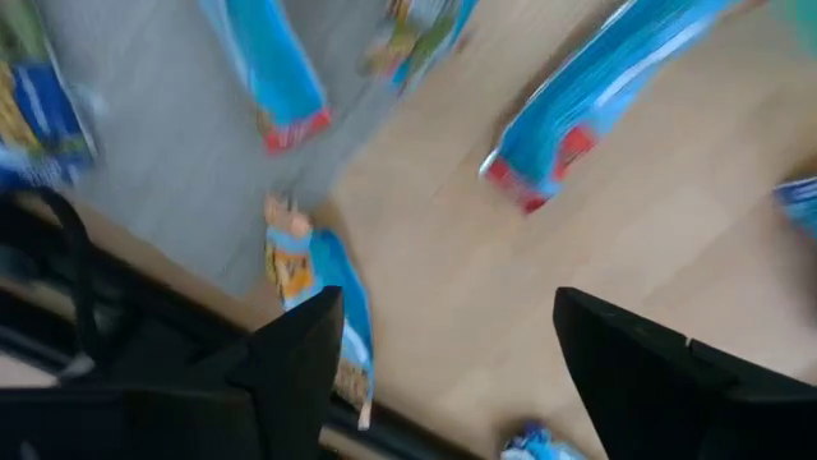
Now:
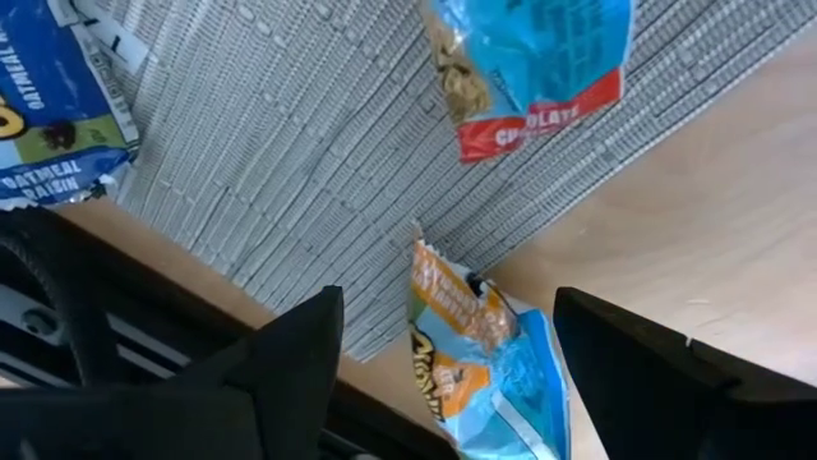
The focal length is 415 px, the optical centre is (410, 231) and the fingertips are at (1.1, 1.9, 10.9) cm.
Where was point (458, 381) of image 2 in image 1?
[291, 272]
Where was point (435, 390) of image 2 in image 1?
[279, 281]
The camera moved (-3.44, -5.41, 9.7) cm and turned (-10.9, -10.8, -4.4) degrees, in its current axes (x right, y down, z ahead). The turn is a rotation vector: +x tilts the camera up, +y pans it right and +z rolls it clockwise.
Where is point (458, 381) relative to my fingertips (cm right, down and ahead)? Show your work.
Same point in image 1: (291, 272)
Lens distortion: small
With the camera's turn undone = (291, 272) rotated by (10.9, 10.8, 4.4) degrees = (373, 187)
Disparity in y = 187 - 381 = -194 px
Pixels from centre = 187 - 231 = -44 px
Depth = (focal length × move down - pixels from centre × move ahead) / disparity = (415 × (-5.41) - (-44) × 9.7) / (-194) = (-2245.15 - (-426.8)) / (-194) = -1818.35 / (-194) = 9.4 cm
Right of the camera = (x - centre x) × depth / focal length = (458 - 410) × 9.4 / 415 = 1.1 cm
Down from the camera = (y - centre y) × depth / focal length = (381 - 231) × 9.4 / 415 = 3.4 cm
Offset = (right, down, depth) - fingertips = (1.1, 3.4, 9.4) - (1.1, 1.9, 10.9) = (0.0, 1.5, -1.5) cm
Is that point where the fingertips would close? yes
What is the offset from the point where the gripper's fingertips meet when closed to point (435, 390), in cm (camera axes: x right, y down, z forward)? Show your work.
Same point in image 1: (279, 281)
Lens distortion: small
With the camera's turn undone = (279, 281) rotated by (10.9, 10.8, 4.4) degrees = (361, 194)
Disparity in y = 194 - 390 = -196 px
Pixels from centre = 194 - 231 = -37 px
Depth = (focal length × move down - pixels from centre × move ahead) / disparity = (415 × (-5.41) - (-37) × 9.7) / (-196) = (-2245.15 - (-358.9)) / (-196) = -1886.25 / (-196) = 9.6 cm
Right of the camera = (x - centre x) × depth / focal length = (435 - 410) × 9.6 / 415 = 0.6 cm
Down from the camera = (y - centre y) × depth / focal length = (390 - 231) × 9.6 / 415 = 3.7 cm
Offset = (right, down, depth) - fingertips = (0.6, 3.7, 9.6) - (1.1, 1.9, 10.9) = (-0.5, 1.8, -1.3) cm
Is that point where the fingertips would close? maybe
